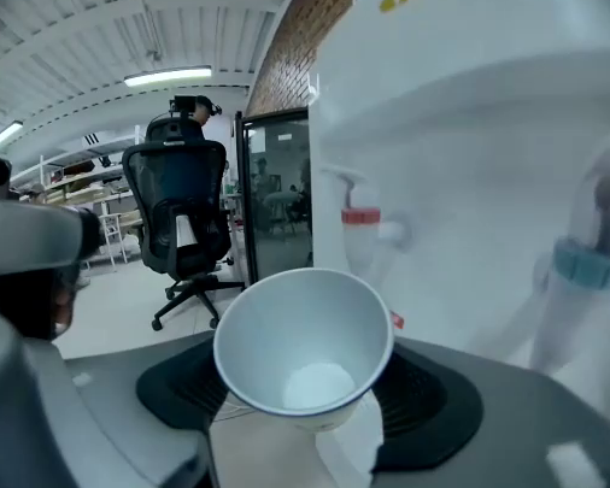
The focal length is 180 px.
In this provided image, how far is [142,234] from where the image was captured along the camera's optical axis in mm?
843

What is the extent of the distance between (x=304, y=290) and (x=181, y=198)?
3.181ft

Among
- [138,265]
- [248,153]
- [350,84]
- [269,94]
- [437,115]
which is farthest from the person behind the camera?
[138,265]

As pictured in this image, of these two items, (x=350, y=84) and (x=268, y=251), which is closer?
(x=350, y=84)

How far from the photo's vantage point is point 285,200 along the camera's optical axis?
0.716 meters

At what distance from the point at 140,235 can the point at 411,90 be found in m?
1.264

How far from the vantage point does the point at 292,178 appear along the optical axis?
68.9 cm

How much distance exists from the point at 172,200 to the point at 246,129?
49.6 centimetres

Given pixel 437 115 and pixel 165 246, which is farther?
pixel 165 246

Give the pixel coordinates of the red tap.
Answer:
[365,222]

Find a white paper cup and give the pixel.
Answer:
(303,339)

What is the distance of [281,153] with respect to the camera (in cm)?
67.5

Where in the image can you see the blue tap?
(582, 263)

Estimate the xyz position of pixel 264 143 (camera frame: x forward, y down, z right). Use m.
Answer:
(0.682, -0.409, -0.164)

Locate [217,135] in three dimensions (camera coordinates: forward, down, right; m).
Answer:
(2.766, -1.919, -1.536)

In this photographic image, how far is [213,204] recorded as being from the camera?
3.031 ft

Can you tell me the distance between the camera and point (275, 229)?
0.755 metres

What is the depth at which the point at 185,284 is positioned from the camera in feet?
3.637

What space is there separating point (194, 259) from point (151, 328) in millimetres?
548

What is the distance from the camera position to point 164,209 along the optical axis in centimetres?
75.6
